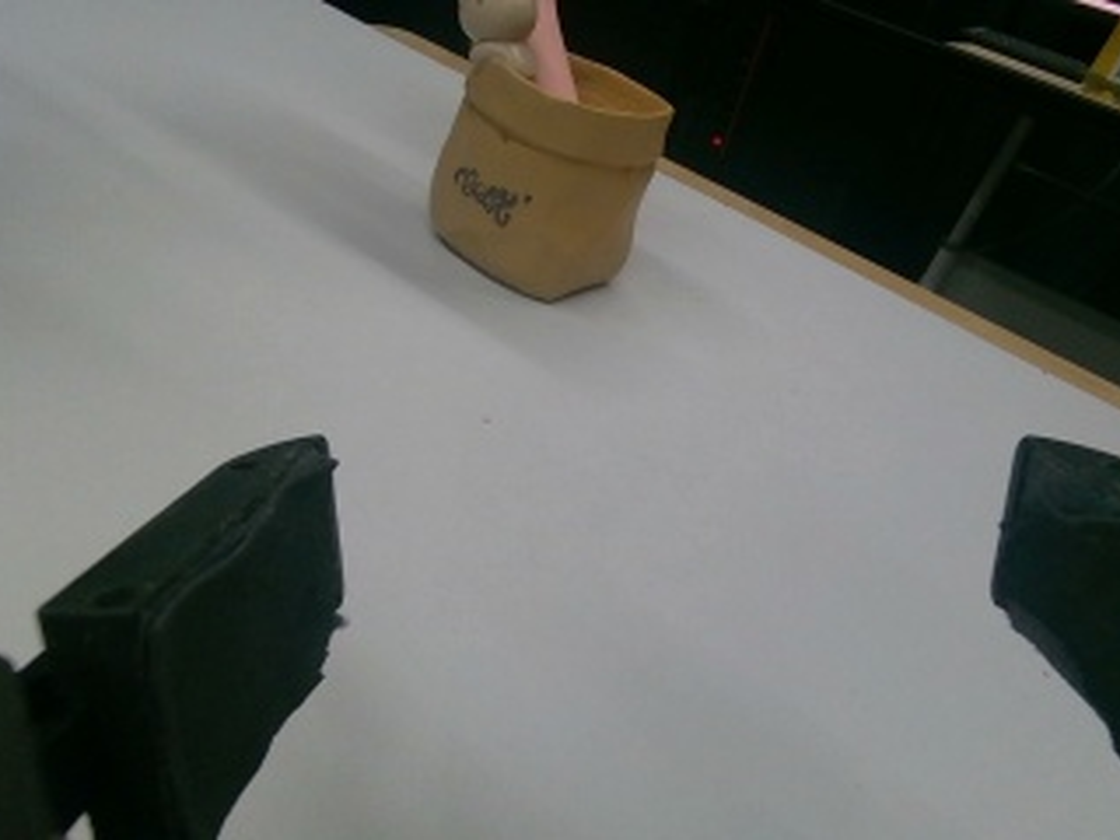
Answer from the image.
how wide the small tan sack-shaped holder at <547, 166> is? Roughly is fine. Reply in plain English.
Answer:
Probably around 78 mm.
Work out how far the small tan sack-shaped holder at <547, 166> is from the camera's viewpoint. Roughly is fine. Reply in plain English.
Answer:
Depth: 270 mm.
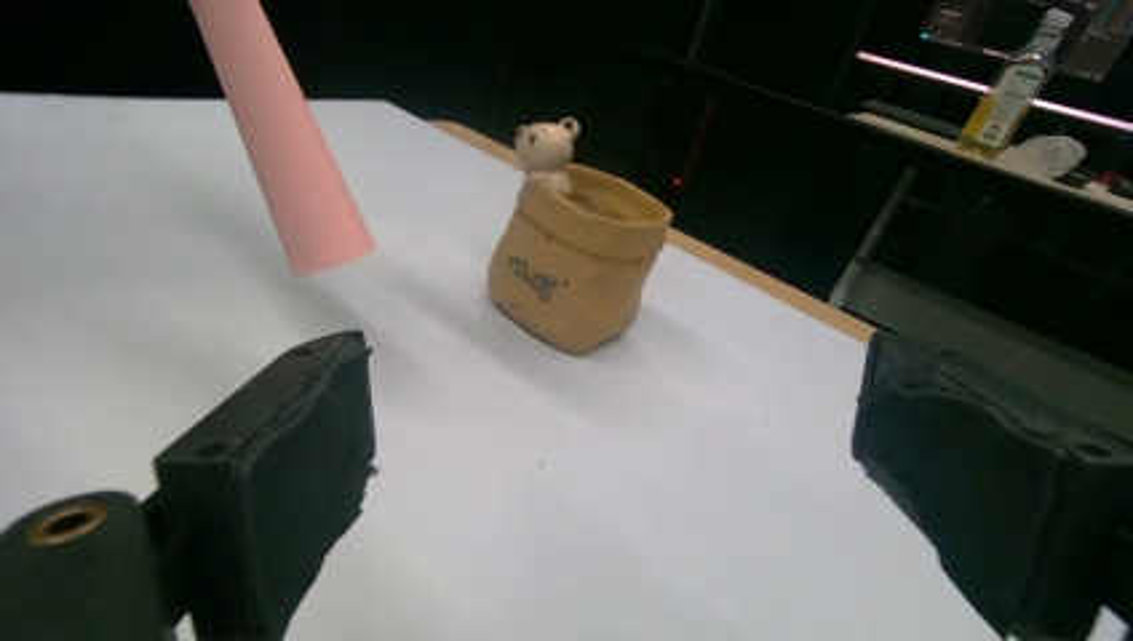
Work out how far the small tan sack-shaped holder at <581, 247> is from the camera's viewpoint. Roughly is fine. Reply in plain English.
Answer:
Depth: 274 mm.
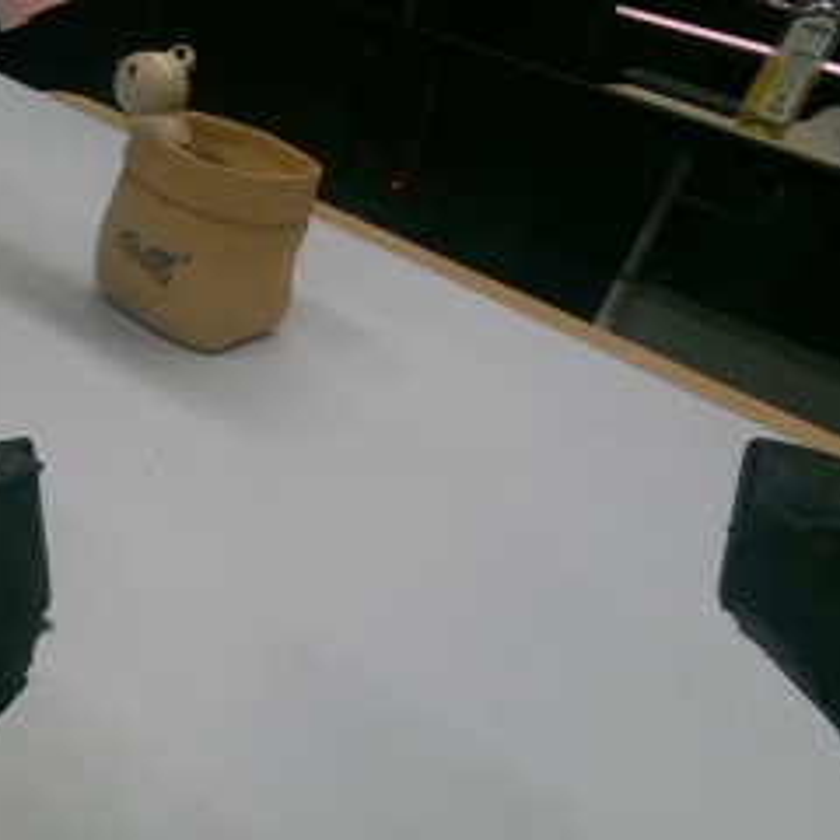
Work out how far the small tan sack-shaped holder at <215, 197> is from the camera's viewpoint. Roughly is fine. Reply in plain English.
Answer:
Depth: 279 mm.
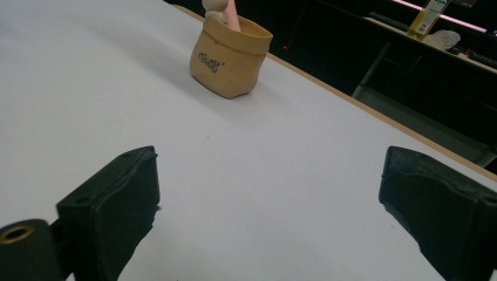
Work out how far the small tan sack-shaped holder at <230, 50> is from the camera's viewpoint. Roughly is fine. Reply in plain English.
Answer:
Depth: 268 mm.
